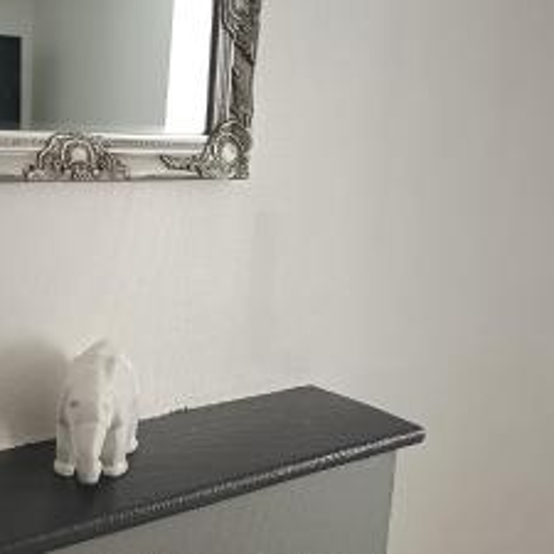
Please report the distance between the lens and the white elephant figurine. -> Roughly 1.10m.
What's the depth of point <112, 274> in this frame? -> About 1.23m.
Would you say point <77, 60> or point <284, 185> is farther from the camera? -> My answer is point <284, 185>.
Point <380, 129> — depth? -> Roughly 1.44m from the viewpoint.
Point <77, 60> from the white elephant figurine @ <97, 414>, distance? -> Approximately 0.36m.
